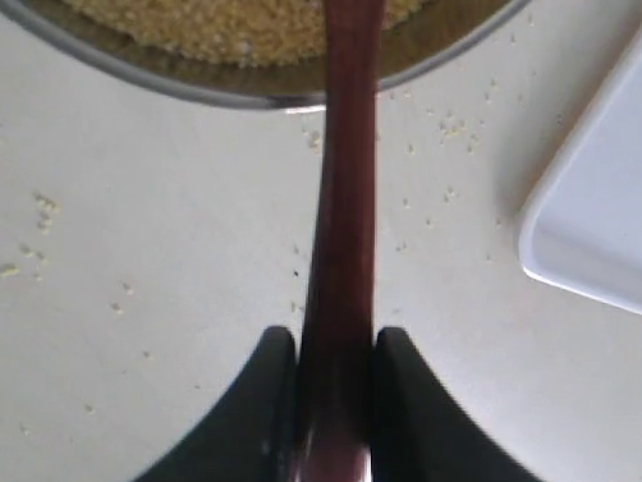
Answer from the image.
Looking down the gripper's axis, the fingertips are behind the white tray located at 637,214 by 6.6 inches.
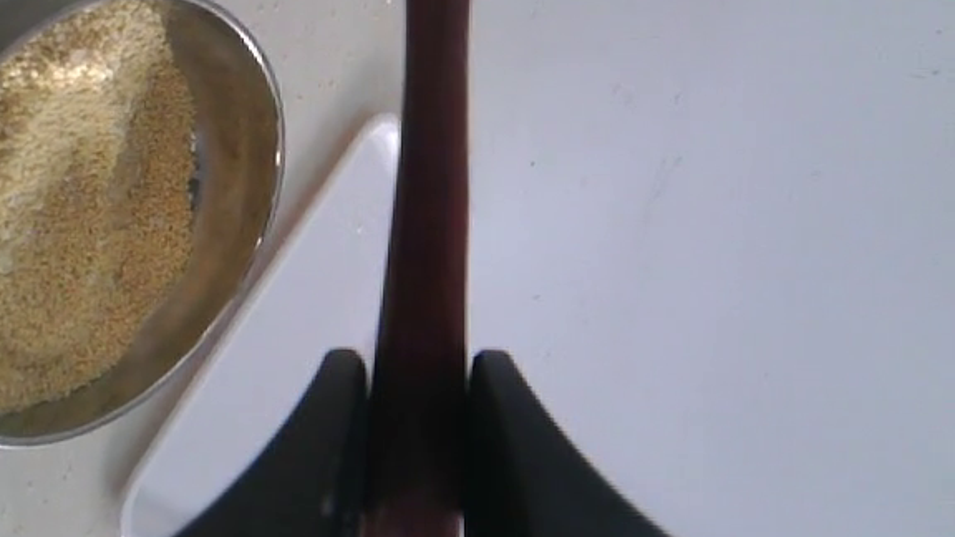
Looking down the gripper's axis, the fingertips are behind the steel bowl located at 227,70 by 6.4 inches.
